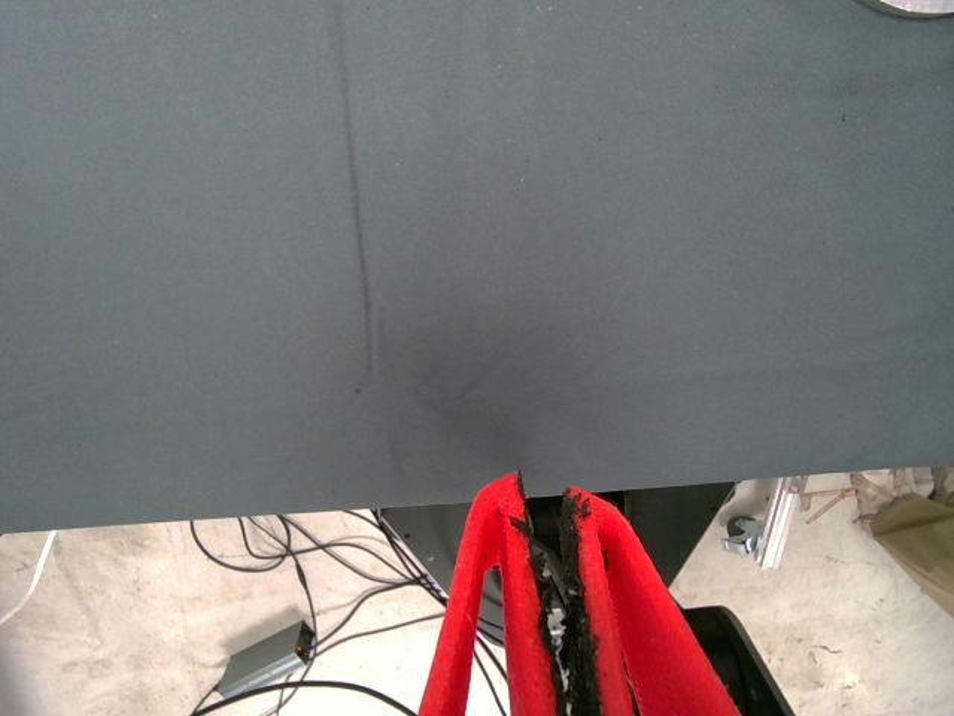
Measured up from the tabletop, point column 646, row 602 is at 20.3 centimeters.
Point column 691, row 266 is 0.0 centimeters above the tabletop.
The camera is 26.5 centimeters above the tabletop.
